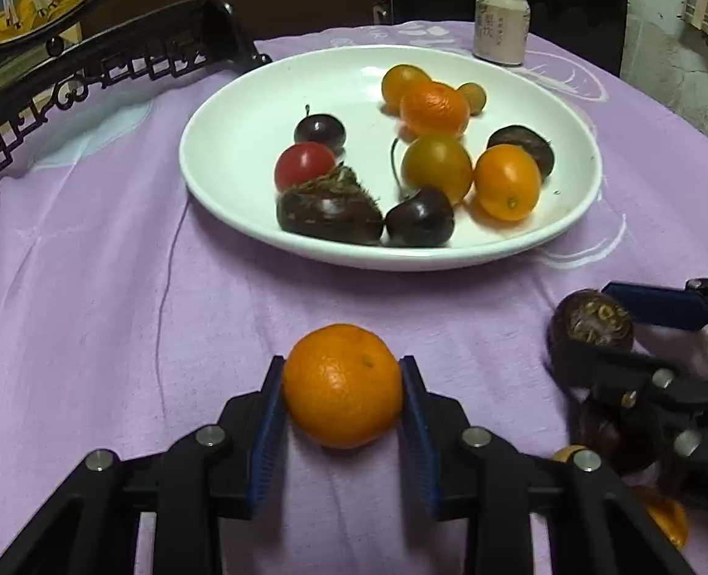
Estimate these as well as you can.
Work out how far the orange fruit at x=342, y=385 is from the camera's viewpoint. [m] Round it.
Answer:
0.10 m
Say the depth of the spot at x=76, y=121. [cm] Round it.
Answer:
32 cm
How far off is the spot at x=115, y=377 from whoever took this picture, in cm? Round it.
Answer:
14 cm
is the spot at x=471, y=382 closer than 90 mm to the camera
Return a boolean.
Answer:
false
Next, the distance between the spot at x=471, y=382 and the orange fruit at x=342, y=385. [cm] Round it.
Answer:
6 cm
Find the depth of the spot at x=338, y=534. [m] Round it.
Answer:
0.10 m
